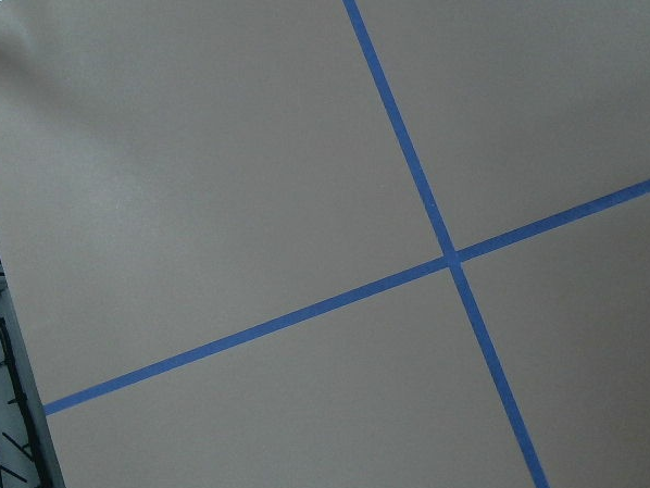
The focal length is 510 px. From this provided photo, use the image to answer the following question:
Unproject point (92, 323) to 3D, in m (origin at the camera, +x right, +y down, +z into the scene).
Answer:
(-0.214, 0.073, 0.470)

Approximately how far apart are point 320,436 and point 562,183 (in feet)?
0.950

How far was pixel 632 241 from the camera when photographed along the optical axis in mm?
393

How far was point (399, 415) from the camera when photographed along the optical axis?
1.367ft

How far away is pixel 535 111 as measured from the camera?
41.3 centimetres

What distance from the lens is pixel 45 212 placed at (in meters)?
0.487

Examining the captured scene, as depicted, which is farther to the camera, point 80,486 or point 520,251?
point 80,486

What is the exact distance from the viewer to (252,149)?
0.455 metres

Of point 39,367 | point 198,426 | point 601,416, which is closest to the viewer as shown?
point 601,416

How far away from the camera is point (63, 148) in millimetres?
489

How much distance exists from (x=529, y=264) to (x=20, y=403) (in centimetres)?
134.4

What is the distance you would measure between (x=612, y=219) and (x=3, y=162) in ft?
1.822

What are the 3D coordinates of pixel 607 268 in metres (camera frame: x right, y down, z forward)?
(0.223, 0.020, 0.395)

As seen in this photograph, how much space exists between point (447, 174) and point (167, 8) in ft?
1.000

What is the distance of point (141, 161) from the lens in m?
0.473

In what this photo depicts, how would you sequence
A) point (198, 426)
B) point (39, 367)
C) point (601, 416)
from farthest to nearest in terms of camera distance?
1. point (39, 367)
2. point (198, 426)
3. point (601, 416)

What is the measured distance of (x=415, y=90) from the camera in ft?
1.419

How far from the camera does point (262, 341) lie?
44.1 centimetres

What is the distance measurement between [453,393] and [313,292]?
0.142 m

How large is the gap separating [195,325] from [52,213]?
179 millimetres

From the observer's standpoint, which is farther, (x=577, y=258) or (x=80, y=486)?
(x=80, y=486)

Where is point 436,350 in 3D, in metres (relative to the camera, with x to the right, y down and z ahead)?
(0.092, 0.088, 0.415)

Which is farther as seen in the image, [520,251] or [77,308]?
[77,308]
